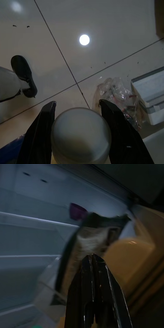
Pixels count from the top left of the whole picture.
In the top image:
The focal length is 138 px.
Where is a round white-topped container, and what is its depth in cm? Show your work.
Pixel: (80, 135)
Edge pixels: (51, 135), (111, 135)
Span in the image = 111 - 51 = 60 px
Physical span ~ 3.6 cm
Depth = focal length * physical span / span in the image = 138 * 3.6 / 60 = 8.3 cm
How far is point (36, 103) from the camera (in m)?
0.603
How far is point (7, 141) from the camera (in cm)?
60.1
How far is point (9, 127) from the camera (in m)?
0.599
